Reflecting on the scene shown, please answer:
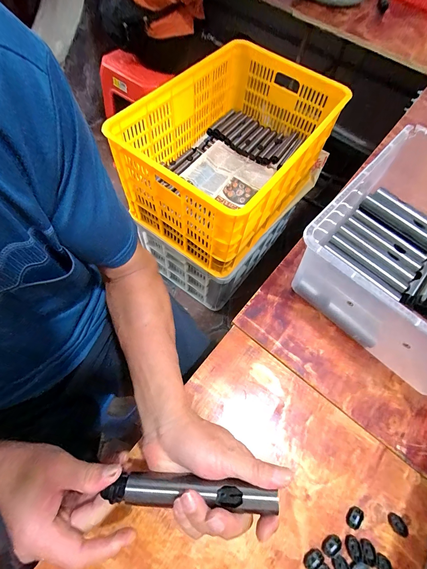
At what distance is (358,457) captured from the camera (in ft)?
1.123

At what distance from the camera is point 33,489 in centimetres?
23.6

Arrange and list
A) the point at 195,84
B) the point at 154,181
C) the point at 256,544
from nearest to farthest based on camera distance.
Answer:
the point at 256,544 < the point at 154,181 < the point at 195,84

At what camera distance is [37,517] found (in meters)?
0.222

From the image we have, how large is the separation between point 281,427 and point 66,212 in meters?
0.360

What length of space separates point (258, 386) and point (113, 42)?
1201 millimetres

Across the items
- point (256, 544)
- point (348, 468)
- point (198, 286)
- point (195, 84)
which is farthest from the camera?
point (198, 286)

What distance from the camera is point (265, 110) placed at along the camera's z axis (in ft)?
3.202

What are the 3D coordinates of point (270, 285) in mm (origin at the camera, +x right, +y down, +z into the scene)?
(93, 2, 437)

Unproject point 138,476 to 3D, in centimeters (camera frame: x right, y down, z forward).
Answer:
(-7.2, 18.5, 25.7)

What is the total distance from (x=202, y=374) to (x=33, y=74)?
347 millimetres

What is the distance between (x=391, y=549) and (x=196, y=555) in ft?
0.734

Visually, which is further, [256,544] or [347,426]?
[347,426]

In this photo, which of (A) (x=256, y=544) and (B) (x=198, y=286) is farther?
(B) (x=198, y=286)

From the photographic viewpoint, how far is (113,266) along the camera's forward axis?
349 mm

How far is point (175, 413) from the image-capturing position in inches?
10.56

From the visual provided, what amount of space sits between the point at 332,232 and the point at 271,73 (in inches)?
28.62

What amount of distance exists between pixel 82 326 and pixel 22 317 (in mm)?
131

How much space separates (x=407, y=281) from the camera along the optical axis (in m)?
0.433

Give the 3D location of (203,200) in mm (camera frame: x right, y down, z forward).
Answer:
(-22, -182, 580)

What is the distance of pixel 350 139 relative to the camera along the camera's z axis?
1.094 m

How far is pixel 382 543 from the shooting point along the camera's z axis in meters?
0.308

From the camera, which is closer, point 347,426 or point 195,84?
point 347,426
